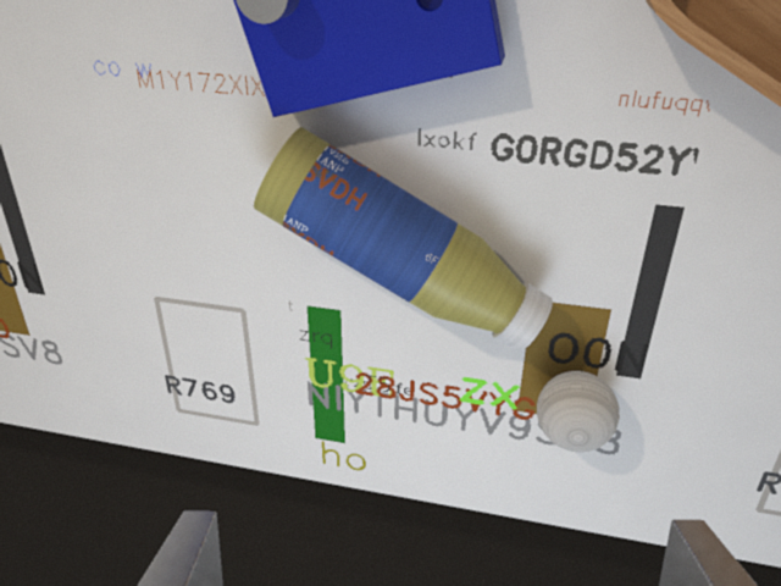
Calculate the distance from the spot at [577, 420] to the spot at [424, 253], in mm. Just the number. 110
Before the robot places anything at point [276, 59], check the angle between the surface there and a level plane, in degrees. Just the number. 0
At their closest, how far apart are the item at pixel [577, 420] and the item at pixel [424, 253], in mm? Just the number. 30
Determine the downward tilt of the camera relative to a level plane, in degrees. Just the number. 57
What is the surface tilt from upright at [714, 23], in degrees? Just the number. 90
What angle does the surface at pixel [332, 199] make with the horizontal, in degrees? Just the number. 30
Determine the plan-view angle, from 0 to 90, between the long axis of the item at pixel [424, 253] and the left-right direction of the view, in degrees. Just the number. 29
